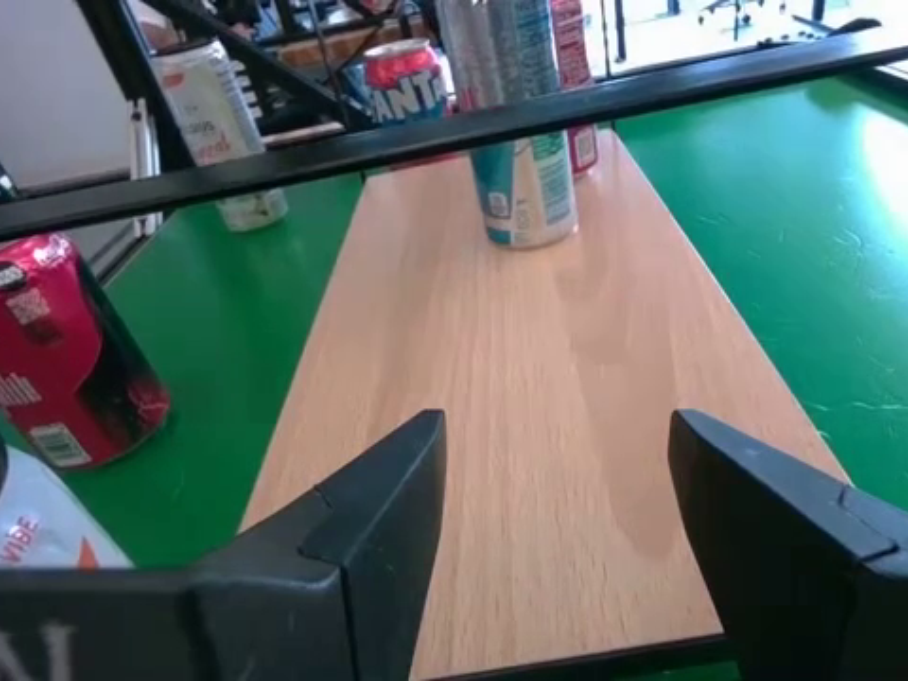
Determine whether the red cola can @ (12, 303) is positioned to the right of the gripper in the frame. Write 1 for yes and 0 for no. 0
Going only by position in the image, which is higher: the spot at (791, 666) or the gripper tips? the gripper tips
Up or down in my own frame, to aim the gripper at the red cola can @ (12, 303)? down
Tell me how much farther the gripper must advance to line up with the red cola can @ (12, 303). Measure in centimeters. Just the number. 15.9
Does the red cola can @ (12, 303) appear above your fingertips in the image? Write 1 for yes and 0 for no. 1
